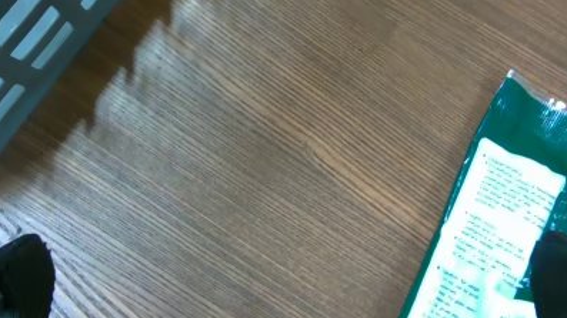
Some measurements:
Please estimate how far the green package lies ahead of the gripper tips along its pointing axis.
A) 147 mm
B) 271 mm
A
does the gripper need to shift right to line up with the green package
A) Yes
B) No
A
